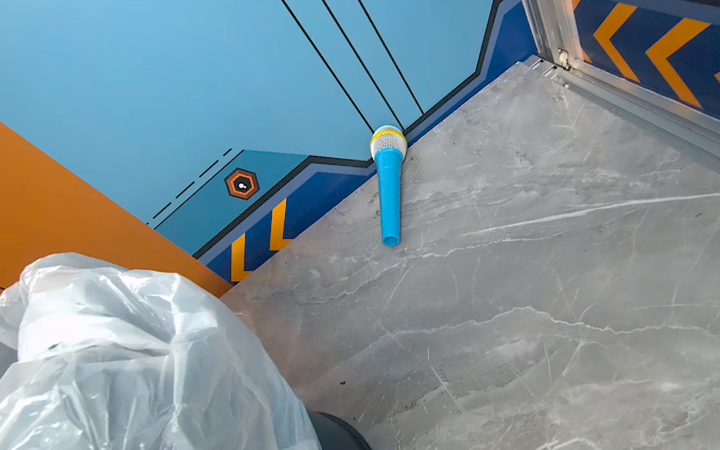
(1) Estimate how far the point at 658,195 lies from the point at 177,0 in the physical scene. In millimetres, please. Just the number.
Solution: 503
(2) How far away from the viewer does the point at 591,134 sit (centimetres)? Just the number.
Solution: 40.0
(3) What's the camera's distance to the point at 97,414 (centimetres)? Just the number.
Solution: 13.2
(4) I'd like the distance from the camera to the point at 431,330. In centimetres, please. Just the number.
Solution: 37.8
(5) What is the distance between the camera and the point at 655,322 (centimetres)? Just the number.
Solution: 27.0
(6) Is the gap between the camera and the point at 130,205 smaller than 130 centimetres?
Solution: Yes
